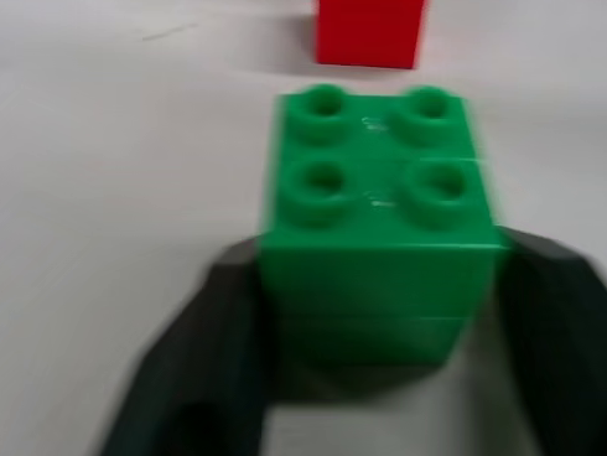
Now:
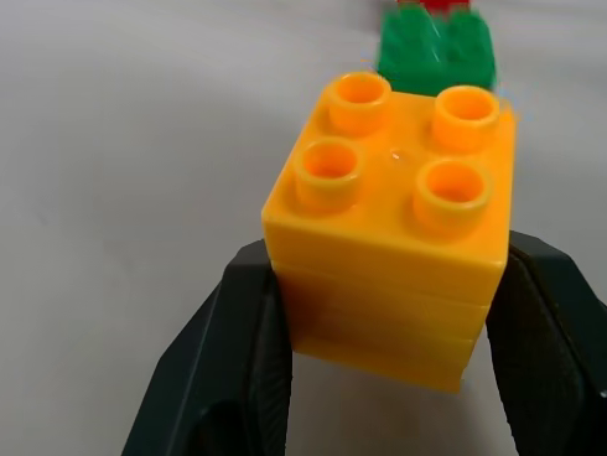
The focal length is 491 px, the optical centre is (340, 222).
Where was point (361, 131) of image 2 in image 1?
moved
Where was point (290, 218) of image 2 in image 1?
moved
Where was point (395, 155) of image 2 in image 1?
moved
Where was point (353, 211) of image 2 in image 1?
moved
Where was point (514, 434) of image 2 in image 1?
on the gripper
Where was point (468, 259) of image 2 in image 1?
moved
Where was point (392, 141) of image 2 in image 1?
moved
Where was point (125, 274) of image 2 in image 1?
out of view
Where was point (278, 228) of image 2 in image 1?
moved
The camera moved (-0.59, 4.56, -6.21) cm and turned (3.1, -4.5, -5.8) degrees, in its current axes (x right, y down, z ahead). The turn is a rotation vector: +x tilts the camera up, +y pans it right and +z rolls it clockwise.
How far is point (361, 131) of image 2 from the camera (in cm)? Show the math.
In image 1: it moved, so can't triangulate
Estimated depth ≈ 8.2 cm
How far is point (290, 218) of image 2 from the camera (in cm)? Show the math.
In image 1: it moved, so can't triangulate
Estimated depth ≈ 7.0 cm
